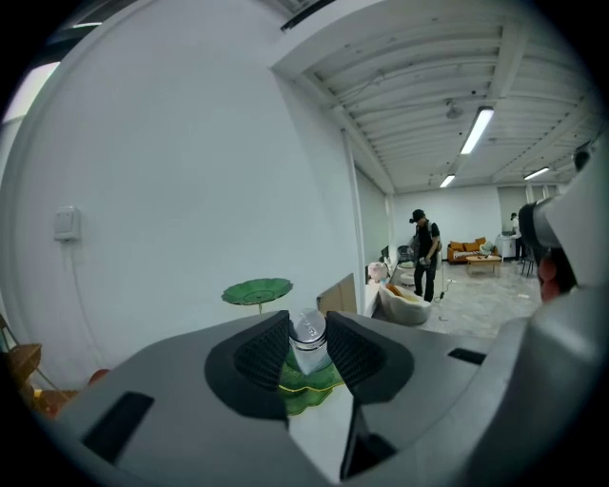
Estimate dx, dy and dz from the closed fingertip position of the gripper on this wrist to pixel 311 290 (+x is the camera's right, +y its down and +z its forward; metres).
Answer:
(0.023, 0.265, 0.786)

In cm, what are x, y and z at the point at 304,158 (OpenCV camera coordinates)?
(-1.3, -57.5, 91.6)

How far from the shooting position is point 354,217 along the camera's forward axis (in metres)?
1.568

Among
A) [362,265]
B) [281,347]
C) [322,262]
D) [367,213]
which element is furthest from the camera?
[367,213]

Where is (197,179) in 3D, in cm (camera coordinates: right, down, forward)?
(-39.5, -22.5, 42.3)

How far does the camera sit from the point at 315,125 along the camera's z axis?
1.064m

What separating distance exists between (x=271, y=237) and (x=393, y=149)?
3.111 meters

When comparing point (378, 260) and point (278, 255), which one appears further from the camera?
point (378, 260)

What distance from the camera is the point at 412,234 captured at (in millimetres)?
4515

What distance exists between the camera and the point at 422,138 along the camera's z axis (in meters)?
1.806

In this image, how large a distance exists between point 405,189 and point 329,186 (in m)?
5.001

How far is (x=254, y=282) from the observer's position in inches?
15.64

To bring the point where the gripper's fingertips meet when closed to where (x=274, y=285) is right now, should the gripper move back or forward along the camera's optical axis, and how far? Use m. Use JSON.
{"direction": "forward", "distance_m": 0.274}

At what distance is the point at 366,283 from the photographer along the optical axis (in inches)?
104.16

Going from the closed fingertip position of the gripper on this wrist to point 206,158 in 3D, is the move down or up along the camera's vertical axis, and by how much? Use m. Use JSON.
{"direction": "up", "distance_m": 0.372}

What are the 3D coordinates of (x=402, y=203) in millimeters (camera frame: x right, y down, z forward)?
(3527, -1419, 4682)

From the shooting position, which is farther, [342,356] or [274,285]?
[274,285]

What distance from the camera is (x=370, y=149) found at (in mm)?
2203

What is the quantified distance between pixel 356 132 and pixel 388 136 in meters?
0.845

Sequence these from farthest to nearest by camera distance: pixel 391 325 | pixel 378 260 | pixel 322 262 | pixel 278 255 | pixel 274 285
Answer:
1. pixel 378 260
2. pixel 322 262
3. pixel 278 255
4. pixel 274 285
5. pixel 391 325

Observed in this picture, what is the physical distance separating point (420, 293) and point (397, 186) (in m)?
3.686

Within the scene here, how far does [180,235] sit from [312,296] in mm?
781

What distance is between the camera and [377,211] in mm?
3335

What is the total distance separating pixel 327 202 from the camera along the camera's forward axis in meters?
1.119

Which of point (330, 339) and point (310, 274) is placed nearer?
point (330, 339)

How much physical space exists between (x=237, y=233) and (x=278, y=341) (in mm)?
536

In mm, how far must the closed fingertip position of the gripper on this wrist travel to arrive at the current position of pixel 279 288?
272
